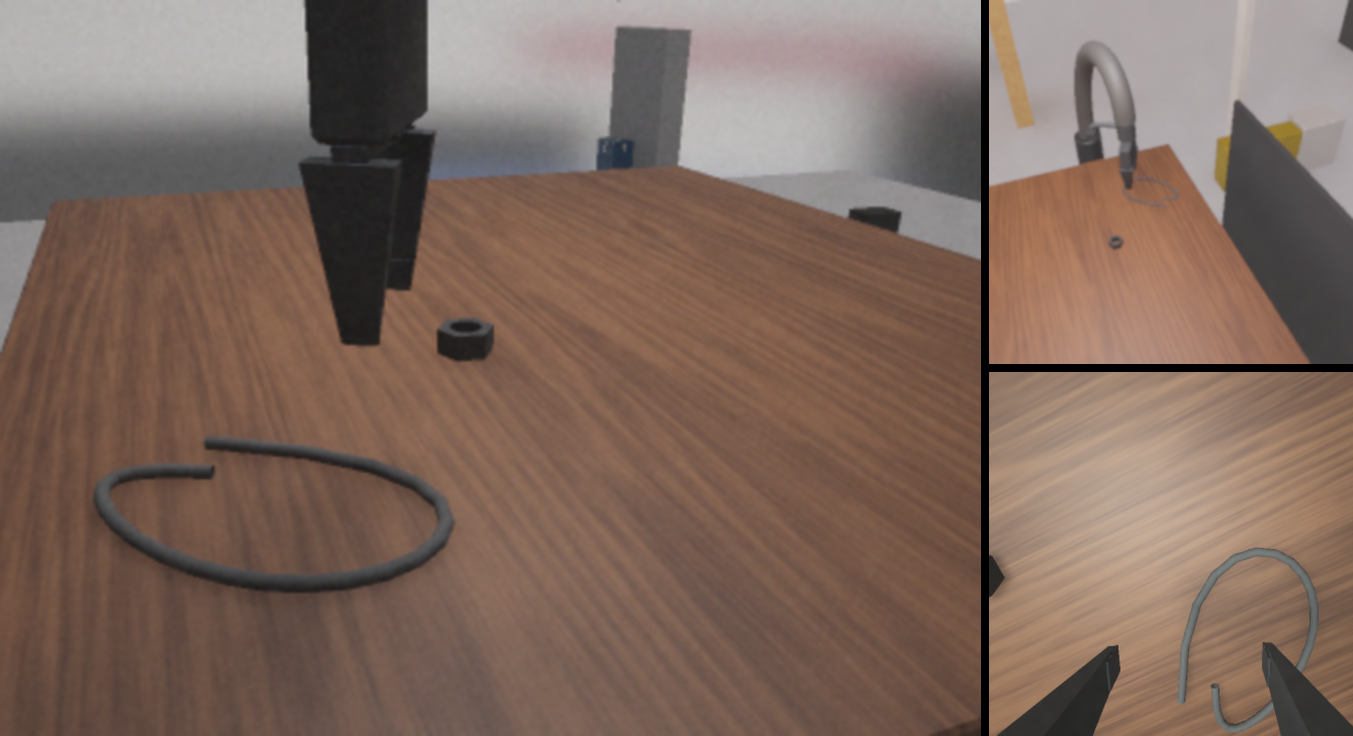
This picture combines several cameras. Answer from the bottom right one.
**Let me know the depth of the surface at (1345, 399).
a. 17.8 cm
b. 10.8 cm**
a.

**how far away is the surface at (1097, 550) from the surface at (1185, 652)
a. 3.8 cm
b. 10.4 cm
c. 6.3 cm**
b.

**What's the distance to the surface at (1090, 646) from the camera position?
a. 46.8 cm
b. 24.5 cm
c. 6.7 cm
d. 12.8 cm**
b.

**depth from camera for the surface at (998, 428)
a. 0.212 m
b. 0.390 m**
a.

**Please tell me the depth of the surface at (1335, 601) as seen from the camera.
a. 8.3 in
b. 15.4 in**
a.

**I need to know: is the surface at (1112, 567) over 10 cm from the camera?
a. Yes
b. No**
a.

